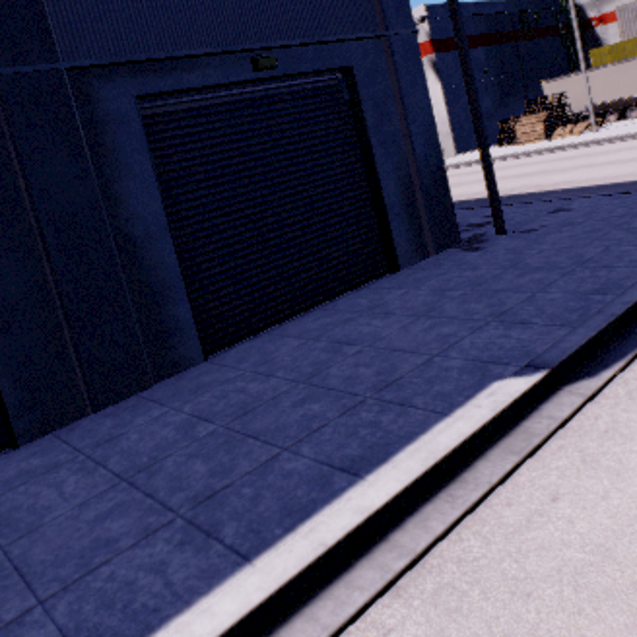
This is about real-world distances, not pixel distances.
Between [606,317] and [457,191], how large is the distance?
1908 cm

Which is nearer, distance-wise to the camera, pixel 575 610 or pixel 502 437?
pixel 575 610

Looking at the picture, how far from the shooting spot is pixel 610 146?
28461mm

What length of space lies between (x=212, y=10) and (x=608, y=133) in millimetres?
28697

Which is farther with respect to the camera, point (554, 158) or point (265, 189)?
point (554, 158)

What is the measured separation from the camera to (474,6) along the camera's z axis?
1768 inches

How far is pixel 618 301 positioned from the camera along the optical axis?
27.3ft

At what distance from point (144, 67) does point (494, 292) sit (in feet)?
21.8

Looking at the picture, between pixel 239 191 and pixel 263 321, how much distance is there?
243 centimetres

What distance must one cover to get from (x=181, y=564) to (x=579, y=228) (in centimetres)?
1084

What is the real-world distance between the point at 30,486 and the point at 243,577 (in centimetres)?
364

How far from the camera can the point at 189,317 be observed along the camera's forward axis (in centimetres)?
1019

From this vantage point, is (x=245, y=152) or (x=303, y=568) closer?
(x=303, y=568)

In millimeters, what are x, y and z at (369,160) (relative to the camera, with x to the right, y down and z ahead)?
(1081, -3400, 12806)

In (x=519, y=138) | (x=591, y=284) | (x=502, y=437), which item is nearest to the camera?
(x=502, y=437)

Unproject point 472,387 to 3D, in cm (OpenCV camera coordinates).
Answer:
(167, 69, 698)

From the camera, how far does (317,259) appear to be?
12.3 m

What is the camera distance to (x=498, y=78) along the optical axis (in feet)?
156

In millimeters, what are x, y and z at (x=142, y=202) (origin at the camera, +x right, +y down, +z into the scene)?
(-2765, -1855, 9512)

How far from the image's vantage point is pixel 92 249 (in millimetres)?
8853

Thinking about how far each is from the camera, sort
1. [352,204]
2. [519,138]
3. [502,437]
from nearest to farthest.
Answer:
[502,437]
[352,204]
[519,138]

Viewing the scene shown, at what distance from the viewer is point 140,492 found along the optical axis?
6.51m

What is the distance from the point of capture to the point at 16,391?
857 cm
